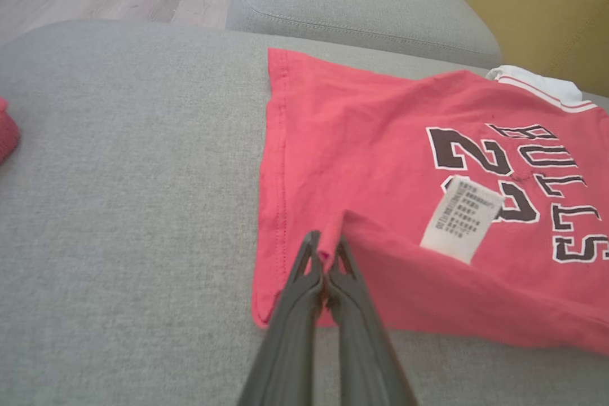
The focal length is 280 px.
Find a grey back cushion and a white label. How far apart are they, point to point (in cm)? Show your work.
Grey back cushion: pixel (358, 22), depth ≈ 47.4 cm
White label: pixel (462, 217), depth ≈ 11.5 cm
Difference in the image plane ≈ 33.9 cm
Depth difference = 47.4 - 11.5 = 35.9 cm
Distance = √(difference in the image plane² + depth difference²) = √(33.9² + 35.9²) = 49.4 cm
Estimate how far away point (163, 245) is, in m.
0.16
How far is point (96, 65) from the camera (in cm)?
24.0
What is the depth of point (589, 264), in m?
0.20
